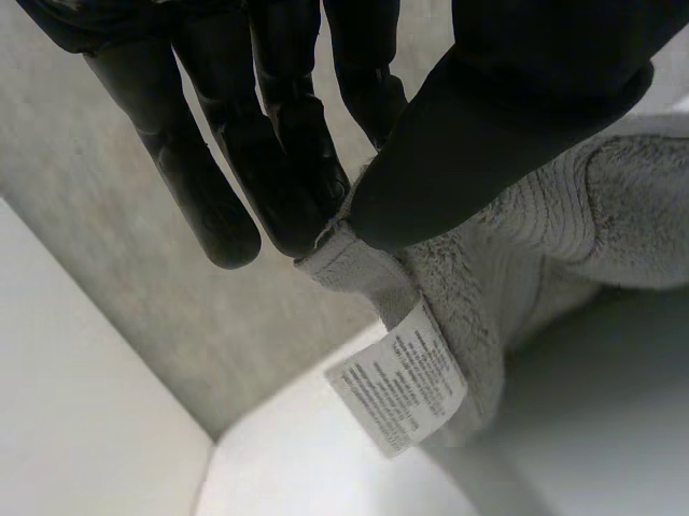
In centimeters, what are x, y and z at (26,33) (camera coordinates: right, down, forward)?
(-43.3, -31.0, 57.0)

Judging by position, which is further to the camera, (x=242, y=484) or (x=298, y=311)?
(x=298, y=311)

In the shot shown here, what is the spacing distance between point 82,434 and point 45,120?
0.432 metres

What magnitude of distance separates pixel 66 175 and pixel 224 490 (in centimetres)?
48.7

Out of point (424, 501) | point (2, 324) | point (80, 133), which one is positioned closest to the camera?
point (424, 501)

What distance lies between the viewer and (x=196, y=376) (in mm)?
668

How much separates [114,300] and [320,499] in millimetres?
441

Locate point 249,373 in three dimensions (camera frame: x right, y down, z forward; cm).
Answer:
(-15.4, 18.0, 67.7)

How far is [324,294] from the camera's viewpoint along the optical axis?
672 millimetres

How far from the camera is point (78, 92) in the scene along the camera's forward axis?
589mm

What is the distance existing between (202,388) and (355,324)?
0.868ft

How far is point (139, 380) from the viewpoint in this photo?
1.988 feet

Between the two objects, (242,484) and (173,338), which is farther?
(173,338)

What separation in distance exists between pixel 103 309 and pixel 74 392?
18.0 cm

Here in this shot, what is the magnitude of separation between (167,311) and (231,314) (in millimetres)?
98

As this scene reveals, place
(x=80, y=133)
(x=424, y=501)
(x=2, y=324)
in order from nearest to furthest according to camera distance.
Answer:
(x=424, y=501) < (x=2, y=324) < (x=80, y=133)

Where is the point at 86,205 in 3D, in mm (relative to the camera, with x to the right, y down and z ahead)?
(-378, -82, 613)

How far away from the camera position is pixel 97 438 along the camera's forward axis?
0.468 metres

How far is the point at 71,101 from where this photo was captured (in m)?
0.589

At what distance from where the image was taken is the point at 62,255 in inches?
24.38

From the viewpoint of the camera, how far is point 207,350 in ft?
2.178

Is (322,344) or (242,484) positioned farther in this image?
(322,344)

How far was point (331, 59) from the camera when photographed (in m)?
0.623
